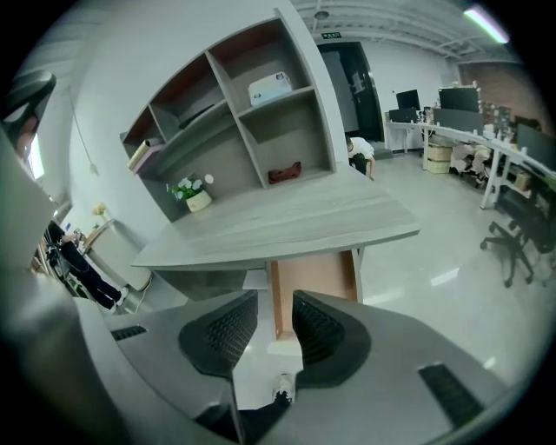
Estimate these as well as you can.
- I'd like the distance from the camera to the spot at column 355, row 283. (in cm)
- approx. 21.6 cm
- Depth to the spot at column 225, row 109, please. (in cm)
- approx. 34.4 cm
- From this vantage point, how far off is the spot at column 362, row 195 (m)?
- approx. 0.242 m
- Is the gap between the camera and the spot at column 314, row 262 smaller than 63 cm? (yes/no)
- yes
